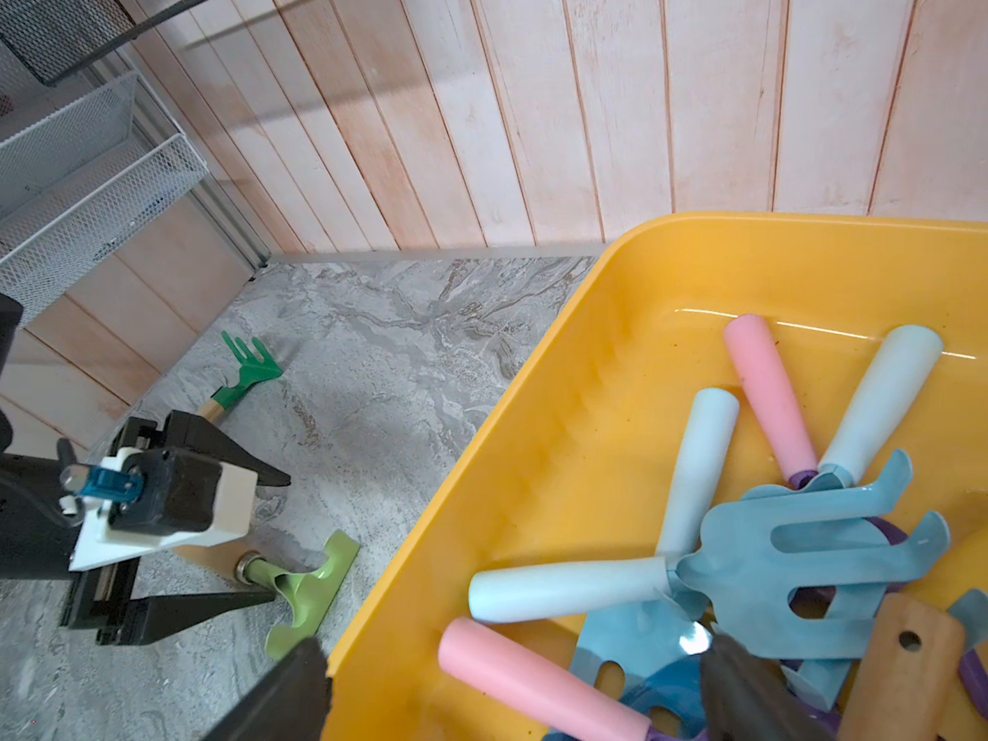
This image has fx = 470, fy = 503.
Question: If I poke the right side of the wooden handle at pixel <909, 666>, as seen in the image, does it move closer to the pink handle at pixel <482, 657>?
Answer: yes

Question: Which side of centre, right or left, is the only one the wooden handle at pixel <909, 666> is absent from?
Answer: left

